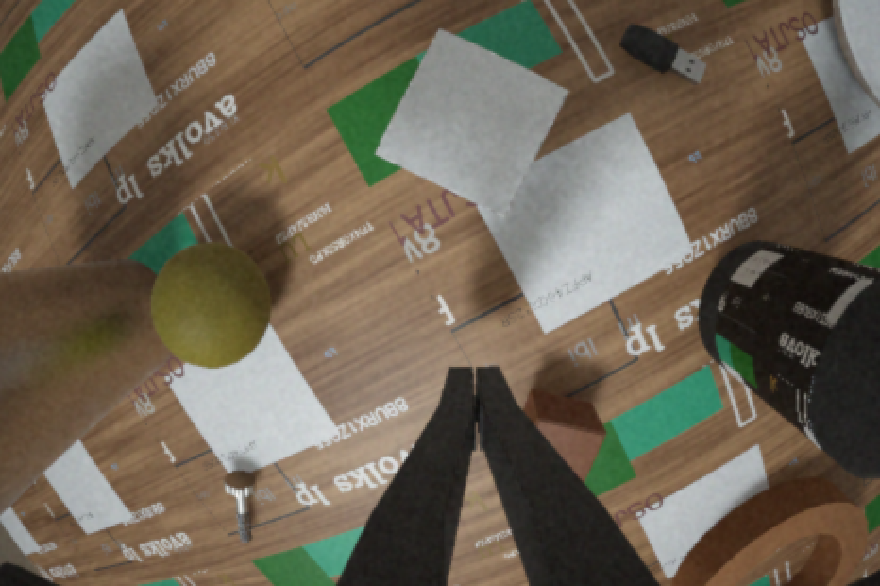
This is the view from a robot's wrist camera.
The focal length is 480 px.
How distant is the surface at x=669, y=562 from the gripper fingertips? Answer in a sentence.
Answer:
Measured at the fingertips, my distance to the surface at x=669, y=562 is 0.151m.
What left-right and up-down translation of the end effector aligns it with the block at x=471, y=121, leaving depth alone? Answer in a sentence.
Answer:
The in-plane displacement between the gripper axis and the block at x=471, y=121 amounts to 0.001m left and 0.074m up.
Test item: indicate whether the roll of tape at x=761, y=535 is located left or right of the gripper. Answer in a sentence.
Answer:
With the gripper as reference, the roll of tape sits to the right.
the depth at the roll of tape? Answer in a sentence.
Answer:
From the lens, the roll of tape is about 0.155m away.
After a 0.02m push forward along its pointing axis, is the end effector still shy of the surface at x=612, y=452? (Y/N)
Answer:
Y
